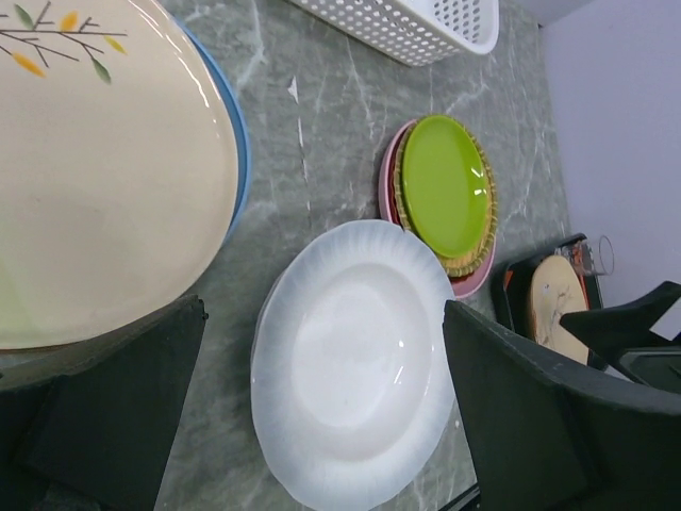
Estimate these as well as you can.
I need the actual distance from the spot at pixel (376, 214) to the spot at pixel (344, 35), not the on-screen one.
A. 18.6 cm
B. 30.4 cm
A
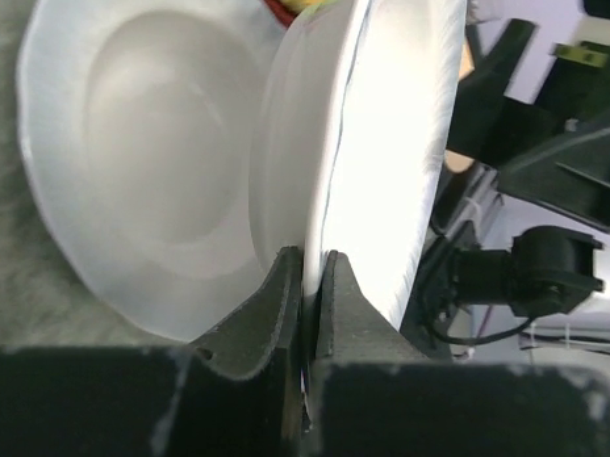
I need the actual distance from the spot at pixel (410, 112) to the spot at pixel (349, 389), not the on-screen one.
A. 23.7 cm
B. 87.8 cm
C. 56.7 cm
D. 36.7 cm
A
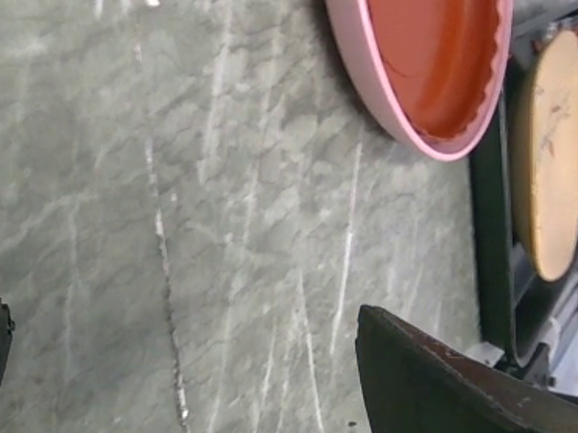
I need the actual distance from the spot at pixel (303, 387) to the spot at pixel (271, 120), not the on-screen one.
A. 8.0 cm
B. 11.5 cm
B
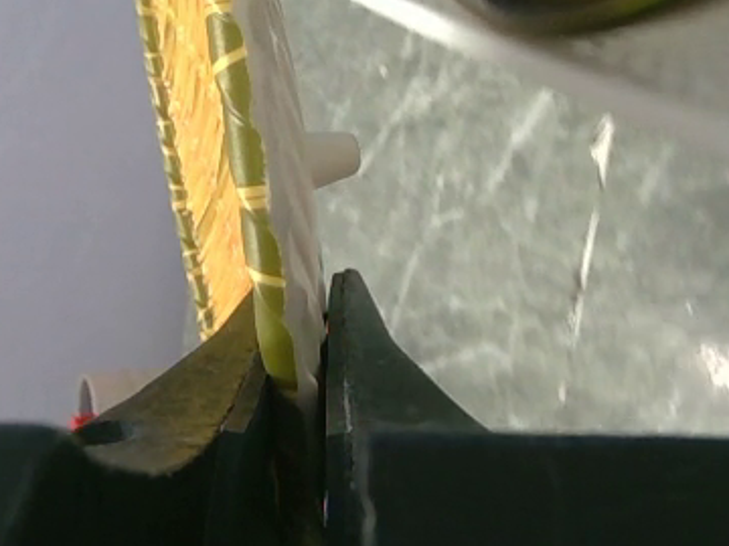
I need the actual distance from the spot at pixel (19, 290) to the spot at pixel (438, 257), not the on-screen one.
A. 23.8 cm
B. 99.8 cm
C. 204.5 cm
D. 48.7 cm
D
